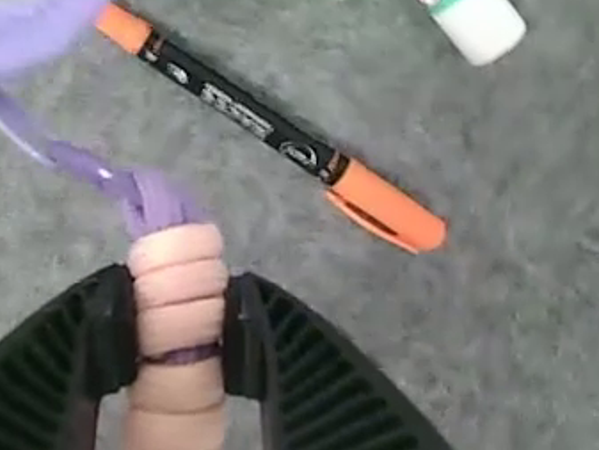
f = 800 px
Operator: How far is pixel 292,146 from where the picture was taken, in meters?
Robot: ~0.251 meters
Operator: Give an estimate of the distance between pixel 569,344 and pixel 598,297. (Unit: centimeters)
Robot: ~1.9 centimeters
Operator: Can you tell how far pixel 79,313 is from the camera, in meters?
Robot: ~0.119 meters
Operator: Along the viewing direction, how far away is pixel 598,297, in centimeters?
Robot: ~29.5 centimeters
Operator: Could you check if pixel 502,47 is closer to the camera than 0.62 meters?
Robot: Yes
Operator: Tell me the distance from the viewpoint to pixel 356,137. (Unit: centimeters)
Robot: ~26.4 centimeters
